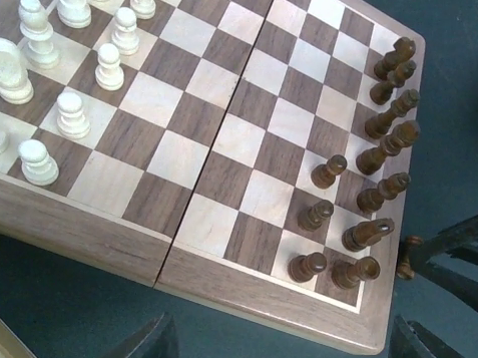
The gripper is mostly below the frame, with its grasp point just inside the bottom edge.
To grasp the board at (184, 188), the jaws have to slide left.
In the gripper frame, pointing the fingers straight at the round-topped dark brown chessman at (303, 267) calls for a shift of 0.9 cm to the right and 5.6 cm down.
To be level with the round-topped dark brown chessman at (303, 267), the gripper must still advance 11.3 cm.
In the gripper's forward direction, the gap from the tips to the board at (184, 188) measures 13.7 cm.
